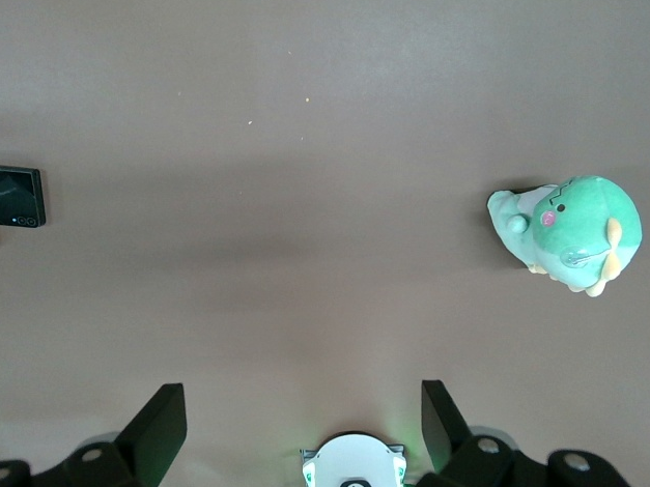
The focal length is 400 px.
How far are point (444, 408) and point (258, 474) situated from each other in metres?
0.749

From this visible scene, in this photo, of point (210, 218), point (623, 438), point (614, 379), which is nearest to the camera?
point (210, 218)

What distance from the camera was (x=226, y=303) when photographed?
0.628 metres

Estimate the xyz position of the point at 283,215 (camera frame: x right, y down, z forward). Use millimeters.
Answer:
(-60, -41, 580)

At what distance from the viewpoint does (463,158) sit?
0.549 m

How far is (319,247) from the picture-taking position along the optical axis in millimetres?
595

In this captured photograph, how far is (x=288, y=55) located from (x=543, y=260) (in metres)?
0.400

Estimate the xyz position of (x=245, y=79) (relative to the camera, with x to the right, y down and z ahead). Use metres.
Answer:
(-0.103, -0.213, 0.519)

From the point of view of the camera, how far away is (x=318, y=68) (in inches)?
20.22

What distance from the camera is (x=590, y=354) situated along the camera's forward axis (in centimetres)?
65.2

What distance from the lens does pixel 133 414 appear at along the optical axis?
0.705 metres

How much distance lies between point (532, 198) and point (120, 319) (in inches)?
24.74

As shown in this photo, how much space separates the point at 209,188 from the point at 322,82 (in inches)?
8.36

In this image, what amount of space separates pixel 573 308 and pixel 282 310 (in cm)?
46.0

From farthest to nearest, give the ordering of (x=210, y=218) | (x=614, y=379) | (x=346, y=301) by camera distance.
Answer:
(x=614, y=379) → (x=346, y=301) → (x=210, y=218)

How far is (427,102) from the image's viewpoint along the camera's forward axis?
1.724ft

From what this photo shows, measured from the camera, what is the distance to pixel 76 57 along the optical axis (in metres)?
0.513

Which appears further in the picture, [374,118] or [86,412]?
[86,412]

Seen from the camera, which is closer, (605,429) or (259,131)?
(259,131)

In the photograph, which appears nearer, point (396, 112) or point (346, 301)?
point (396, 112)

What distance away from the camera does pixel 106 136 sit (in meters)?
0.546

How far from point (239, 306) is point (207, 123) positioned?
276 mm

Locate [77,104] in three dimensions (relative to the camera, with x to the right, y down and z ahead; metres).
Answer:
(-0.329, -0.186, 0.532)
